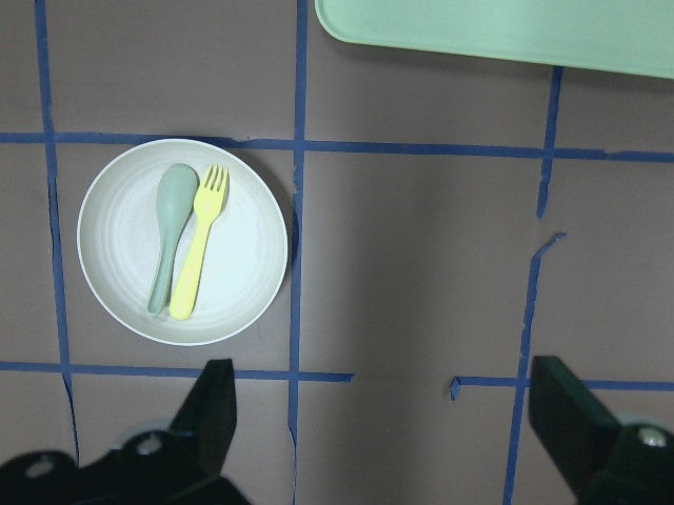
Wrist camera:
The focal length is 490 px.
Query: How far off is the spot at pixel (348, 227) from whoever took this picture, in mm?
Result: 486 mm
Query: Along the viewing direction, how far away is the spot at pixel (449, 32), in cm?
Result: 44.7 cm
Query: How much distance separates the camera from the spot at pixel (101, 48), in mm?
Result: 452 mm
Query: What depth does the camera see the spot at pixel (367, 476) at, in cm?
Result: 54.0 cm
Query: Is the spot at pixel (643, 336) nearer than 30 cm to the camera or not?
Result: nope
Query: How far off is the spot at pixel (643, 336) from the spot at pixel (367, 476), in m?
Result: 0.328 m
